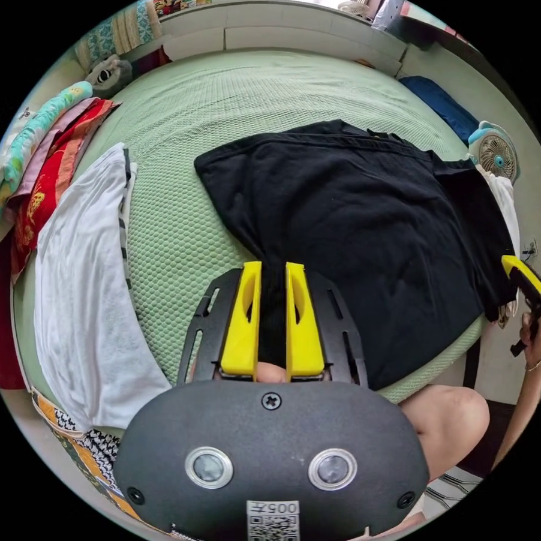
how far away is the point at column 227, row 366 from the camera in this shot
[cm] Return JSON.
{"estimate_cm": 6.3}
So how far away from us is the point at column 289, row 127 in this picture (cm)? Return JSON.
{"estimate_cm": 22.7}
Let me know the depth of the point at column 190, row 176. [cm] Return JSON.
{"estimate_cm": 19.8}
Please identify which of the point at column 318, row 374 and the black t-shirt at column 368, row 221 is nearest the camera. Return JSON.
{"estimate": "point at column 318, row 374"}
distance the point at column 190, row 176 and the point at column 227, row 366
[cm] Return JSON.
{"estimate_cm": 23.7}
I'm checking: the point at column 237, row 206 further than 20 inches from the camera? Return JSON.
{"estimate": false}
